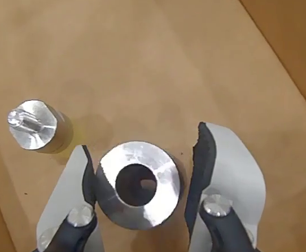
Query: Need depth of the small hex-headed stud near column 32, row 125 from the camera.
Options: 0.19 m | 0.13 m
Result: 0.13 m
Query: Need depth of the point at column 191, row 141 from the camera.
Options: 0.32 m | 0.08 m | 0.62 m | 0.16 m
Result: 0.16 m
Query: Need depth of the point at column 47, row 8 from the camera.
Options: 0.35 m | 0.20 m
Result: 0.20 m
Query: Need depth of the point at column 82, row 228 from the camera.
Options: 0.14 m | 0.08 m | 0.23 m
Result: 0.08 m
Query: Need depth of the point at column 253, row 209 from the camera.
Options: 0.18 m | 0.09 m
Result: 0.09 m
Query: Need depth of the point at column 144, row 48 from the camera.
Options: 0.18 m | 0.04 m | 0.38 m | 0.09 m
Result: 0.18 m
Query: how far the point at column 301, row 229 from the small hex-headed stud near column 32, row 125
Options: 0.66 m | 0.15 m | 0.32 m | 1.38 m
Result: 0.15 m
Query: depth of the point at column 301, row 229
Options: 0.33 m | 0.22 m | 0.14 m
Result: 0.14 m
